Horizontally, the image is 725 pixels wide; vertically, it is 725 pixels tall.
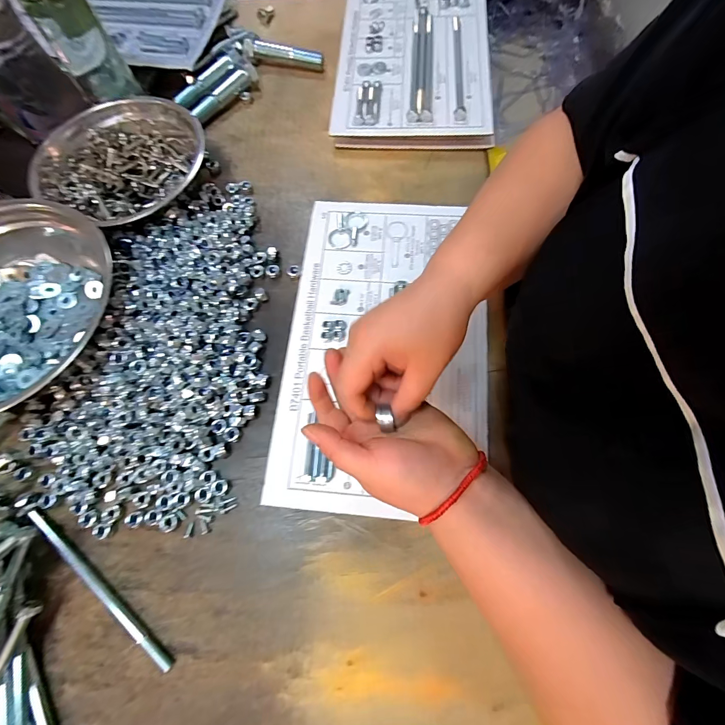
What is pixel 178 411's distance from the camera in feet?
1.211

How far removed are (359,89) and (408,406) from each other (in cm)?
51.2

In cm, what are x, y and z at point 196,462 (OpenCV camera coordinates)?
(-17.1, 10.3, 36.5)

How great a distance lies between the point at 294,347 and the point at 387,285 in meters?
0.135

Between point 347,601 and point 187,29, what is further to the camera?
point 187,29

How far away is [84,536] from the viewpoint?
1.178 feet

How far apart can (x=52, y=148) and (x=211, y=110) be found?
21.7 centimetres

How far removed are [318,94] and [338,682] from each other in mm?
747

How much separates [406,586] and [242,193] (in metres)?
0.517

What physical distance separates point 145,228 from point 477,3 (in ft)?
2.111

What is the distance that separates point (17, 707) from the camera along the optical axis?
1.000ft

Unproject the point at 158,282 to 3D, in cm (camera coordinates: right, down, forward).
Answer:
(-23.4, -9.2, 40.5)

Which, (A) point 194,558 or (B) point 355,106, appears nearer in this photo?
(A) point 194,558

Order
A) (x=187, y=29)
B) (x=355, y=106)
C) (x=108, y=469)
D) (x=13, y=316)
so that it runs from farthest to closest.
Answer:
(x=187, y=29) > (x=355, y=106) > (x=13, y=316) > (x=108, y=469)

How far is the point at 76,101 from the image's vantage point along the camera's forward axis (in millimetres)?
556

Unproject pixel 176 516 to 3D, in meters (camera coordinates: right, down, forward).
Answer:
(-0.187, 0.155, 0.356)

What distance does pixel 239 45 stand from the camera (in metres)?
0.587

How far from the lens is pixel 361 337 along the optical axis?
250 mm

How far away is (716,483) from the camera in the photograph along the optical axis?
0.467ft

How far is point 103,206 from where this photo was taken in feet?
1.486

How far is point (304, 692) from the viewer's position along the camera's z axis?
307 mm

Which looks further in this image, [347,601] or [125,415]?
[125,415]

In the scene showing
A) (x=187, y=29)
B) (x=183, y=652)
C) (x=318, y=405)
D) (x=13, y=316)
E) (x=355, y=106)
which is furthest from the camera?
(x=187, y=29)
